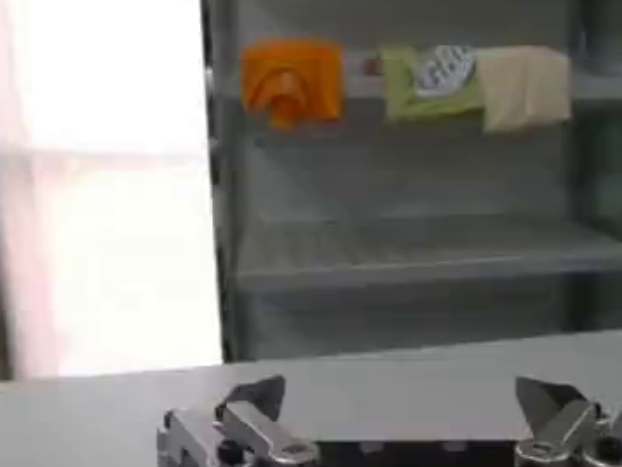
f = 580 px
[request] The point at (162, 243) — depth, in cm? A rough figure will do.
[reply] 171 cm
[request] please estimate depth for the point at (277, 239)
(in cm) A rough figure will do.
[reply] 137 cm
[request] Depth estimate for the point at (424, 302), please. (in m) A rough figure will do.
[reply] 1.54 m
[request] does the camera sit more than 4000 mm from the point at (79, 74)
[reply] no
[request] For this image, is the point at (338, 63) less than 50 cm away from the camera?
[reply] no
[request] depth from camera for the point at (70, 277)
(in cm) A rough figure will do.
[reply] 173 cm
